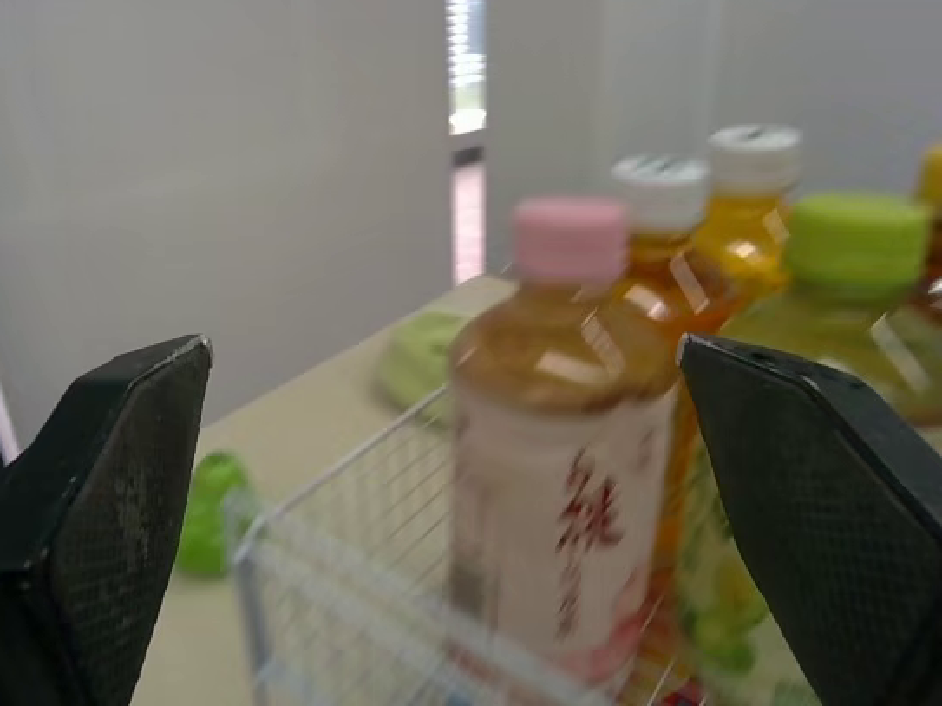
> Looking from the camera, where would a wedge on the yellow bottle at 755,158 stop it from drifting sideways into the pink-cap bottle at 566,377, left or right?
left
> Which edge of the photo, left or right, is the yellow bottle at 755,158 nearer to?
right
